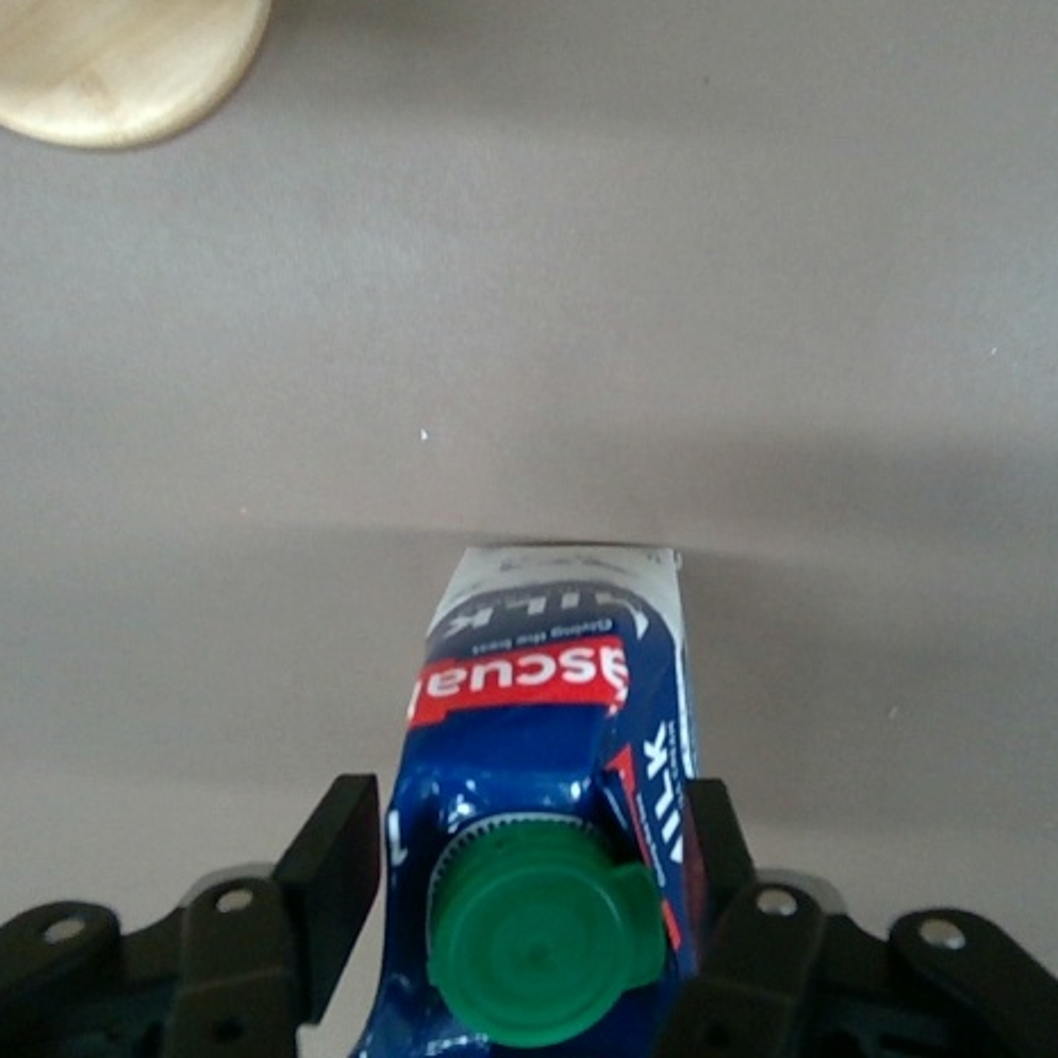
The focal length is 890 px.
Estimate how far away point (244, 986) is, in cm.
9.5
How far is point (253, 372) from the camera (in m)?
0.309
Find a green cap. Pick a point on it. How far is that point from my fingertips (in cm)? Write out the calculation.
Where the fingertips would meet: at (527, 855), depth: about 16.4 cm
Green cap: at (542, 927), depth: about 13.0 cm
Ahead = object depth - fingertip depth = 13.0 - 16.4 = -3.4 cm
Right of the fingertips: about 0.4 cm
Down from the fingertips: about -0.2 cm
Straight-line distance = sqrt(ahead^2 + right^2 + down^2) = sqrt((-3.4)^2 + 0.4^2 + (-0.2)^2) = 3.4 cm
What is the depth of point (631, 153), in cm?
29.4
